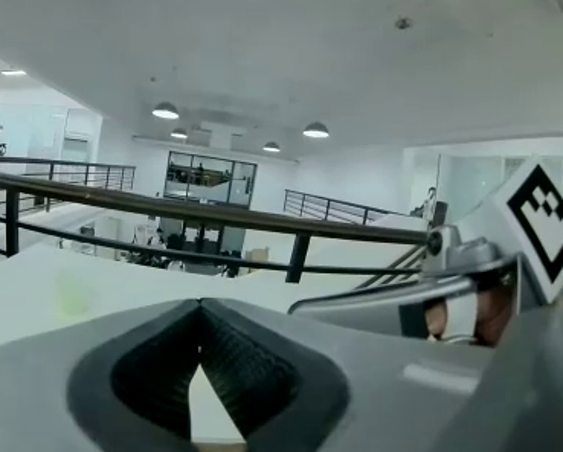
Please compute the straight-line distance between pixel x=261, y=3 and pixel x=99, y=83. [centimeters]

320.1cm

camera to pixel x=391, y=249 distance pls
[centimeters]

336.2cm

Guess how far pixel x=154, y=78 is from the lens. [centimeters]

383.0cm

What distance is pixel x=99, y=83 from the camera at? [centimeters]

279.9cm

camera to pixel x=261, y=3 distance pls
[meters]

2.280m

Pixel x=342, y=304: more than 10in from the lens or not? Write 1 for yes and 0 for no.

0

